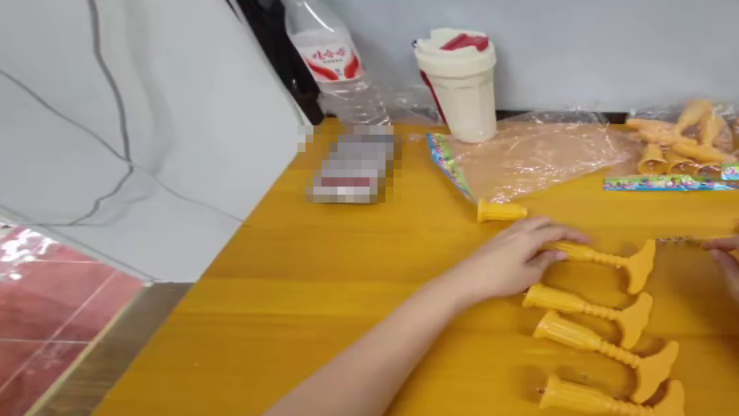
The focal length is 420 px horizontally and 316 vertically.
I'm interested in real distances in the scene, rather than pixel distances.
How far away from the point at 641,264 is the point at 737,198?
20.9cm

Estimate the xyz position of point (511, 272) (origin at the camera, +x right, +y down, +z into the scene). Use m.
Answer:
(0.106, 0.065, 0.325)

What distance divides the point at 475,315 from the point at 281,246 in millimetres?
248

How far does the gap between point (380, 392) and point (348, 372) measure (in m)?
0.031

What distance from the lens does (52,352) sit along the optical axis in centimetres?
180.0

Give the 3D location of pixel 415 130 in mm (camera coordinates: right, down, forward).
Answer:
(67, -143, 658)

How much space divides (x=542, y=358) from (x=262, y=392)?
9.45 inches

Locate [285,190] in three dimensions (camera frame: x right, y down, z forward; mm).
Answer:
(-90, -23, 611)

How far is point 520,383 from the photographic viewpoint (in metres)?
0.301

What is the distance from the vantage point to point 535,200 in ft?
1.603

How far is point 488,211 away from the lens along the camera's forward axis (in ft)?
1.468

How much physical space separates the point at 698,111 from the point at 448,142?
1.088 ft

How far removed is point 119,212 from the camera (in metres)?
1.258

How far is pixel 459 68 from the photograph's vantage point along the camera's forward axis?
1.649 ft

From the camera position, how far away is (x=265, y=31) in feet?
2.090

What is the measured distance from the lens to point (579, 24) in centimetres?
60.3

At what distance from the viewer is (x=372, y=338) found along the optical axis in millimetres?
312
